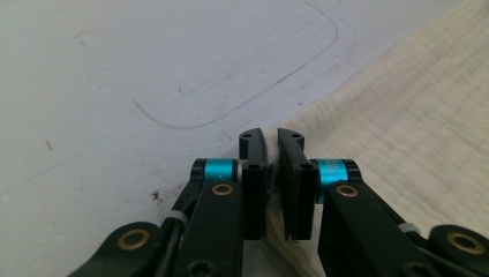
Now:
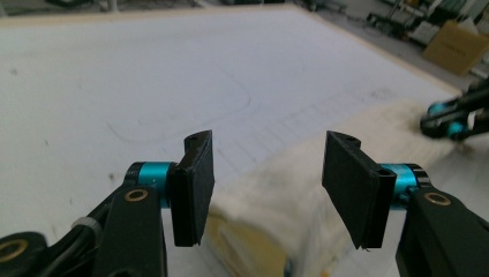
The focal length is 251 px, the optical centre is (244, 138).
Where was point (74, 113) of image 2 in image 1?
[82, 88]
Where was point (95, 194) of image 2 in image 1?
hidden
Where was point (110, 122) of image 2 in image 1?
[136, 97]
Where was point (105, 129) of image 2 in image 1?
[132, 110]
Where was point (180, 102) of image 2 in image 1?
[233, 48]
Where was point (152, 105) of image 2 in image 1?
[193, 59]
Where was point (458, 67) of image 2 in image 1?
out of view
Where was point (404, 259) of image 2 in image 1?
on the gripper
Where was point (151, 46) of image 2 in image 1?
out of view
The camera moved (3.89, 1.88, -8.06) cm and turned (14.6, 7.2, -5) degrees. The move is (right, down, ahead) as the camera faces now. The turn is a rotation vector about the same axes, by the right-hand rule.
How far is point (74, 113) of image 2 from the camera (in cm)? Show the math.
In image 1: (82, 88)
Lens distortion: small
Corrected for the turn = (82, 88) rotated by (-14.6, -7.2, 5) degrees = (41, 135)
Disparity in x = 41 - 74 = -33 px
Pixels from centre = 41 - 244 = -203 px
Depth = (focal length * move right - pixels from centre * move ahead) / disparity = (251 * 3.89 - (-203) * (-8.06)) / (-33) = (976.39 - 1636.18) / (-33) = -659.79 / (-33) = 20.0 cm
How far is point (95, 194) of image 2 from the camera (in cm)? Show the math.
In image 1: hidden, so can't triangulate
Depth by eye ≈ 16.1 cm
